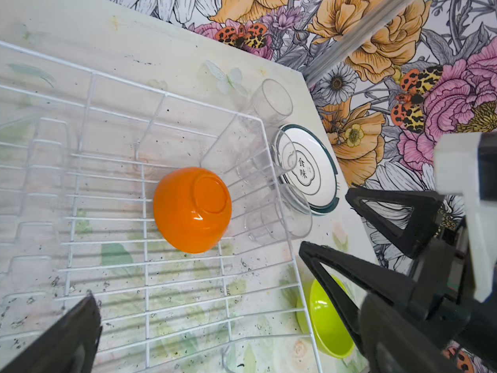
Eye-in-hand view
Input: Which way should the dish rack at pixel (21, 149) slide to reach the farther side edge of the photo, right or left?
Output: right
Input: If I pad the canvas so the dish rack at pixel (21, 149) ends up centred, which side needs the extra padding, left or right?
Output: left
